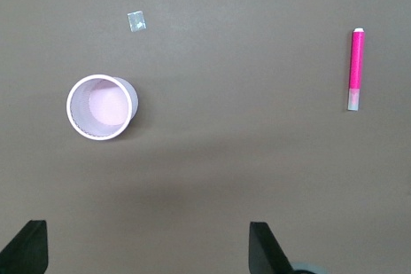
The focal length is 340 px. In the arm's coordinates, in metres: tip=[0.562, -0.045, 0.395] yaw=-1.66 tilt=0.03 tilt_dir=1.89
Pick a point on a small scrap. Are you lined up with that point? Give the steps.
Small scrap: at (136, 21)
Spot straight below the gripper: (170, 114)
Offset right in the image ≈ -0.049 m
Offset up in the image ≈ 0.148 m
Image right, in the arm's axes = (cos(yaw), sin(yaw)) = (cos(-1.66), sin(-1.66)) = (-0.089, -0.996)
Image up, in the arm's axes = (-sin(yaw), cos(yaw)) = (0.996, -0.089)
Move = offset right * image right + offset up * image up = -0.049 * (-0.089, -0.996) + 0.148 * (0.996, -0.089) = (0.152, 0.036) m
Target = tip + move = (0.562, -0.045) + (0.152, 0.036) = (0.714, -0.009) m
Length of the move = sqrt(0.152^2 + 0.036^2) = 0.156 m
Lined up (within 0.02 m)? 0.156 >= 0.02, so no
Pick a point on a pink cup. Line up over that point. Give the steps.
Pink cup: at (103, 106)
Spot straight below the gripper: (170, 114)
Offset right in the image ≈ -0.107 m
Offset up in the image ≈ 0.016 m
Image right, in the arm's axes = (cos(yaw), sin(yaw)) = (cos(-1.66), sin(-1.66)) = (-0.089, -0.996)
Image up, in the arm's axes = (-sin(yaw), cos(yaw)) = (0.996, -0.089)
Move = offset right * image right + offset up * image up = -0.107 * (-0.089, -0.996) + 0.016 * (0.996, -0.089) = (0.025, 0.105) m
Target = tip + move = (0.562, -0.045) + (0.025, 0.105) = (0.587, 0.060) m
Length of the move = sqrt(0.025^2 + 0.105^2) = 0.108 m
Lined up before moving (within 0.02 m)? 0.108 >= 0.02, so no
